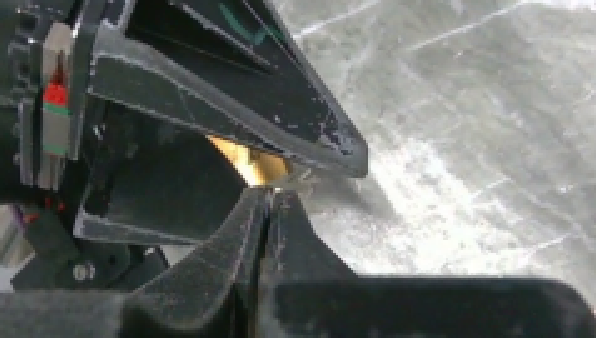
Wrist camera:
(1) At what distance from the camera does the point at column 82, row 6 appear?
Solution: 13.9 cm.
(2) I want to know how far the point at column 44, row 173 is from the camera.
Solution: 17.6 cm.
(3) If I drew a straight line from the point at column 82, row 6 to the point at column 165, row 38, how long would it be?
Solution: 2.3 cm.
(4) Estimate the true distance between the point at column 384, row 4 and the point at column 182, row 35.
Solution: 14.7 cm.
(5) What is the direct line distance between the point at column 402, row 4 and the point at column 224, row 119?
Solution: 15.6 cm.
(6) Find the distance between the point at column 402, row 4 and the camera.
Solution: 26.4 cm.
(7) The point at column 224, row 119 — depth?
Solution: 14.2 cm.
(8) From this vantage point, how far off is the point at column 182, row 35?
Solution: 15.0 cm.
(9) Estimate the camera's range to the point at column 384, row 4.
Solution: 26.8 cm.
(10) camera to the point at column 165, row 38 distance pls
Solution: 14.9 cm.
